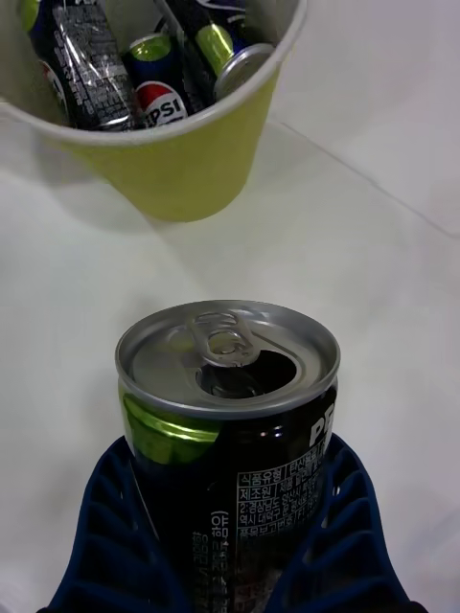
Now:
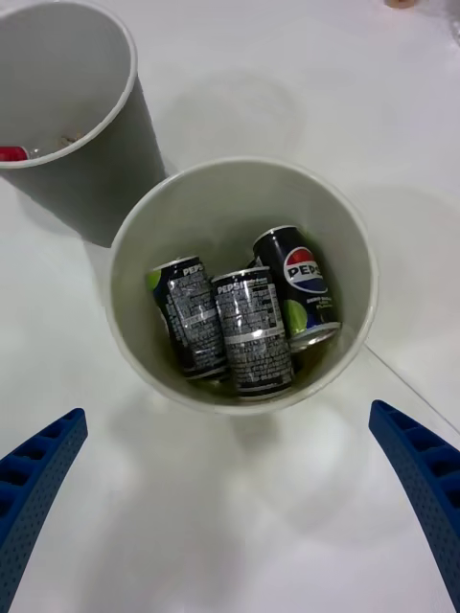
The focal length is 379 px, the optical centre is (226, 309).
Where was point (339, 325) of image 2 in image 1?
[272, 47]
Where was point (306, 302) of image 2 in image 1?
[226, 22]
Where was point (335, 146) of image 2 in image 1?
out of view
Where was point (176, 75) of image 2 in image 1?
out of view
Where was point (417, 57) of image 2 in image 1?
out of view
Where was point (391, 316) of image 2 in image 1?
[335, 102]
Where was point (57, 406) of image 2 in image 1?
out of view
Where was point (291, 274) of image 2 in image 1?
out of view
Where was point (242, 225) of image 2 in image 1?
out of view
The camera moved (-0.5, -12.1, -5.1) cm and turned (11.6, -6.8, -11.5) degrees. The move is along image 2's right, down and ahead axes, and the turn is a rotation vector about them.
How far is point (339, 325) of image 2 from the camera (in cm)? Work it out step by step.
Same point in image 1: (272, 47)
Lens distortion: small
Corrected for the turn = (272, 47) rotated by (-11.6, 6.8, 11.5) degrees = (352, 159)
Disparity in y = 159 − 325 = -166 px
Pixels from centre = 159 − 309 = -150 px
Depth = (focal length × move down − pixels from centre × move ahead) ÷ disparity = (379 × (-12.1) − (-150) × (-5.1)) ÷ (-166) = (-4585.9 − 765) ÷ (-166) = -5350.9 ÷ (-166) = 32.2 cm
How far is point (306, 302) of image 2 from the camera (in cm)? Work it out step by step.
Same point in image 1: (226, 22)
Lens distortion: too large to triangulate
Estimated depth ≈ 31.8 cm
